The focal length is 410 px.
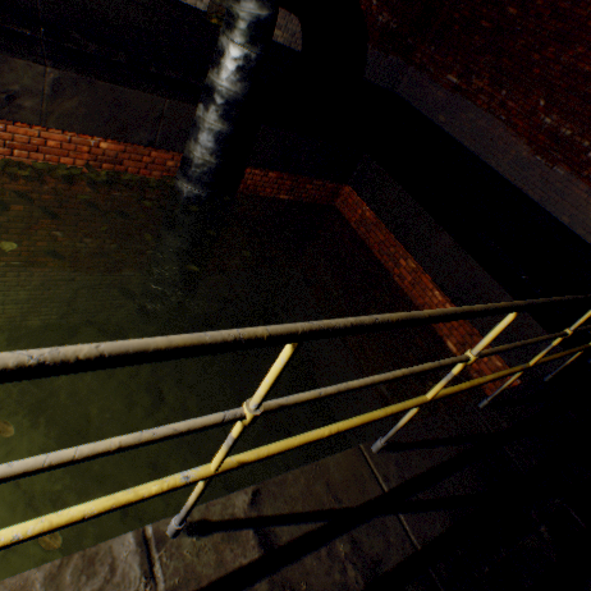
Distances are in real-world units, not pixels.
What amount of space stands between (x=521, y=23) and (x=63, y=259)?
8837 millimetres

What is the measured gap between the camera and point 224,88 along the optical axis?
4.90 metres

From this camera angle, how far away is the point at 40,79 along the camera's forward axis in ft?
14.3

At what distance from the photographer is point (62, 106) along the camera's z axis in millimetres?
4644

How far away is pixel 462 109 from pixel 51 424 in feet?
30.7

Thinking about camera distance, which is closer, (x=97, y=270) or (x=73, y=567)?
(x=73, y=567)

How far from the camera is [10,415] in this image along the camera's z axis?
6.52 meters

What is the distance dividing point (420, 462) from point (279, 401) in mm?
1721

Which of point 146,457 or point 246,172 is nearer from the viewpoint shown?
point 246,172

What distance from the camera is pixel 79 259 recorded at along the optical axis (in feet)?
20.9

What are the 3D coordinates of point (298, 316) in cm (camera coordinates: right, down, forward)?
(9, 44, 908)

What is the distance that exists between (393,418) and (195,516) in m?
5.64

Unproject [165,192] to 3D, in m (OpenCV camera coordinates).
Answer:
(-1.92, -1.55, 6.13)

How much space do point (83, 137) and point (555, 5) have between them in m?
7.88

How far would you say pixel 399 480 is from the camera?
2489 millimetres

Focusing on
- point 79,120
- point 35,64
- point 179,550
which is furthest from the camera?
point 79,120

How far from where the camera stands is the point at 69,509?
125 cm

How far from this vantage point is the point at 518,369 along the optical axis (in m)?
2.86

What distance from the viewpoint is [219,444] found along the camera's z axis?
7753 mm

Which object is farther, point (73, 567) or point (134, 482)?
point (134, 482)

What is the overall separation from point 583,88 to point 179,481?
813cm

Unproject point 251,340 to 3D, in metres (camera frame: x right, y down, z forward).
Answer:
(-0.10, 0.10, 0.95)

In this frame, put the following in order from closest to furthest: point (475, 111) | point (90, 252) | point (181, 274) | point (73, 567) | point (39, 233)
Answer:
point (73, 567), point (39, 233), point (90, 252), point (181, 274), point (475, 111)
